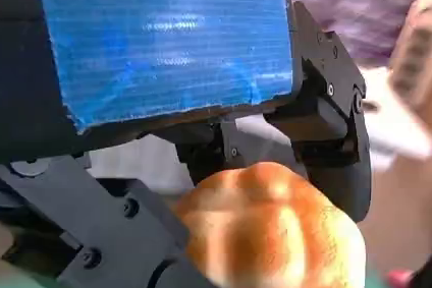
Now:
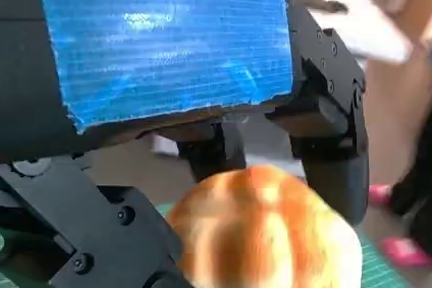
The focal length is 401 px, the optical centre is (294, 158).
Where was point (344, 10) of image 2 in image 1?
[376, 109]
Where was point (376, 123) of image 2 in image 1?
[398, 210]
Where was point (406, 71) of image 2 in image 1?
[426, 163]
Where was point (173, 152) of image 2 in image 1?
hidden
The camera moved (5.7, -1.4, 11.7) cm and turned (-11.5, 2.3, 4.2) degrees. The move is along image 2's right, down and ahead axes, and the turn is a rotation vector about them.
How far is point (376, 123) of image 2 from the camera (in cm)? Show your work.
In image 1: (398, 210)
Lens distortion: small
Without the rotation = (398, 210) rotated by (11.5, -2.3, -4.2) degrees = (381, 122)
Shift in x = 381 - 376 = 5 px, too small to triangulate
Depth by eye ≈ 237.2 cm
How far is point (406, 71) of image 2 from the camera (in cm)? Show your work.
In image 1: (426, 163)
Lens distortion: small
Without the rotation = (426, 163) rotated by (11.5, -2.3, -4.2) degrees = (408, 73)
Shift in x = 408 - 406 = 2 px, too small to triangulate
Depth by eye ≈ 327.3 cm
